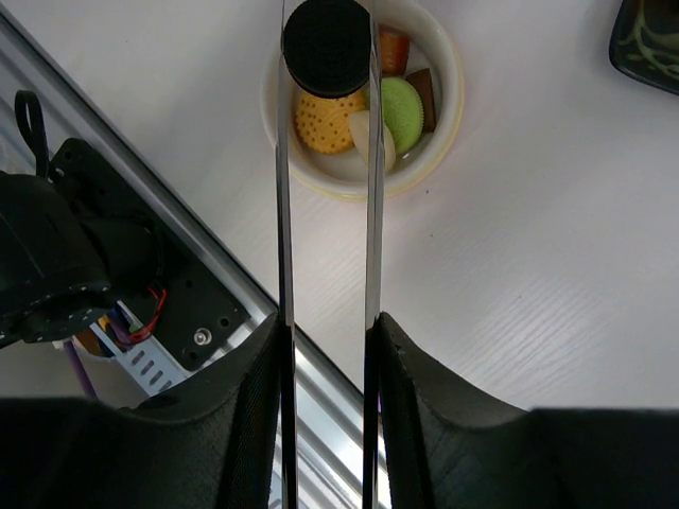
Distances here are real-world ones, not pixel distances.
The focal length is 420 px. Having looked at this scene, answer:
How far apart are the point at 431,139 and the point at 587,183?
111mm

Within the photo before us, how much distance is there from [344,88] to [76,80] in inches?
9.76

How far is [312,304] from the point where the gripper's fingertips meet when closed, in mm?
158

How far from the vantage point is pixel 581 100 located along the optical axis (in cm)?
24.9

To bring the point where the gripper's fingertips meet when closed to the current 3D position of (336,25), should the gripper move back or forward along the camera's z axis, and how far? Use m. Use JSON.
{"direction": "forward", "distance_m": 0.044}

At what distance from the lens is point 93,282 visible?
217 mm

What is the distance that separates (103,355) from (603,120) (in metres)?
0.41

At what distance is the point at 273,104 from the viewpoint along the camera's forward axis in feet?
0.79

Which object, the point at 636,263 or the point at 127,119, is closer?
the point at 636,263

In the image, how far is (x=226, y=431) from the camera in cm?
5.1

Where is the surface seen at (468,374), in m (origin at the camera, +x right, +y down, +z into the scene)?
(0.090, 0.081, 0.288)

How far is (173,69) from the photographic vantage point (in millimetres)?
302

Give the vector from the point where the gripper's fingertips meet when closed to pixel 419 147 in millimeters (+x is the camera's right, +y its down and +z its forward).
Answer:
(50, -83, 89)

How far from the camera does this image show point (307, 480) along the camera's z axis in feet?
1.07

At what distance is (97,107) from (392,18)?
9.32 inches

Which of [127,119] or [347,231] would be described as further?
[127,119]

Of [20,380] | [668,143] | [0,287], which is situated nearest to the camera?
[0,287]

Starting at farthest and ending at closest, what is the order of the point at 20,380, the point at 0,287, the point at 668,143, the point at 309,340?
the point at 20,380 > the point at 309,340 > the point at 668,143 > the point at 0,287

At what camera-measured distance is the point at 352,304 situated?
0.981ft

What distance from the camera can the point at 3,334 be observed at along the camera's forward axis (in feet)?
0.66

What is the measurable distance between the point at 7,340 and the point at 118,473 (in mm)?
234

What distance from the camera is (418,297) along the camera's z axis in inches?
11.33

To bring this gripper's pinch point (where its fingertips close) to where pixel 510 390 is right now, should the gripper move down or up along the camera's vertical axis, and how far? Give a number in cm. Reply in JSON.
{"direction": "down", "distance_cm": 7.1}

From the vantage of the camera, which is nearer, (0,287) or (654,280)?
(0,287)

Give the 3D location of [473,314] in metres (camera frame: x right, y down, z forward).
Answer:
(0.091, 0.038, 0.281)

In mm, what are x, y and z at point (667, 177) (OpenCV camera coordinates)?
(196, -48, 245)

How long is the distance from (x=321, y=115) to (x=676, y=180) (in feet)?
0.71
